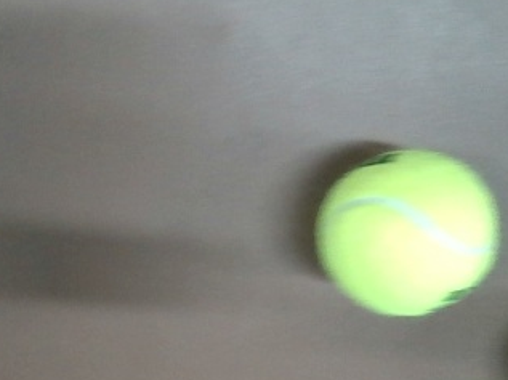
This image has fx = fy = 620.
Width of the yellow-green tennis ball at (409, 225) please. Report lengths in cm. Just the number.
6.8
